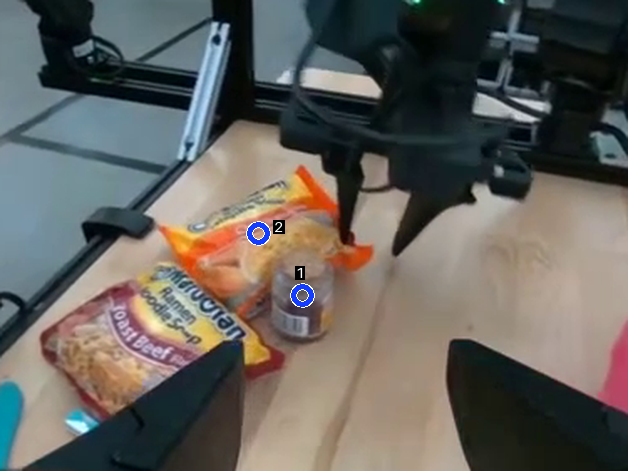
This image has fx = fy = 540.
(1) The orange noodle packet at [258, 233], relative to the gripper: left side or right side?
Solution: left
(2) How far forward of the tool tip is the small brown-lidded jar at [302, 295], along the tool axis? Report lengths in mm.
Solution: 221 millimetres
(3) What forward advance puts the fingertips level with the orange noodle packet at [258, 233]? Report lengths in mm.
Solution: 286 millimetres
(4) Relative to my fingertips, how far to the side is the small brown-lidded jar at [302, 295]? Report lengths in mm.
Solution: left by 5 millimetres
